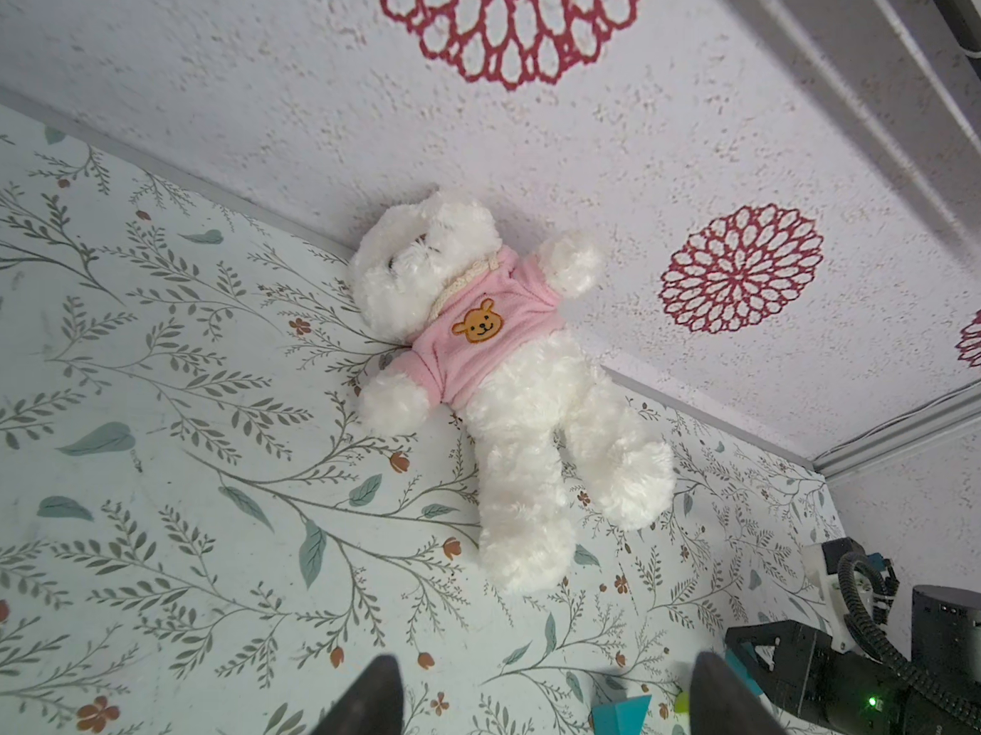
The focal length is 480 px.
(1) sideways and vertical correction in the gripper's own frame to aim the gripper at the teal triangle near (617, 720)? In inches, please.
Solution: Go 1.8 inches to the right and 10.2 inches down.
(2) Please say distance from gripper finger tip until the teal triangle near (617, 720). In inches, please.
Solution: I estimate 11.9 inches.
